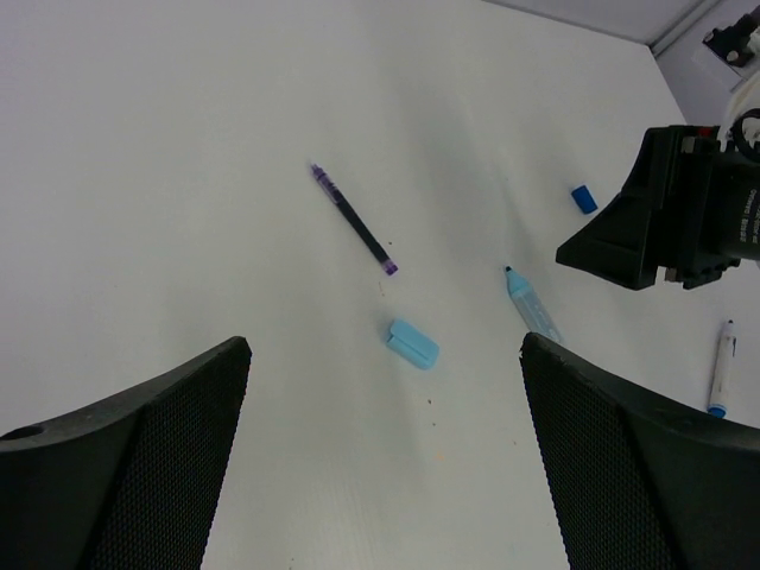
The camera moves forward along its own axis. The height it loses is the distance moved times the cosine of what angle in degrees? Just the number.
32

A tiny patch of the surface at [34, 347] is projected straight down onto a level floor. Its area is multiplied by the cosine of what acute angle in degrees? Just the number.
0

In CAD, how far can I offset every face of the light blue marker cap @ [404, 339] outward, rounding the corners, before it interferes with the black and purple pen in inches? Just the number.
1.8

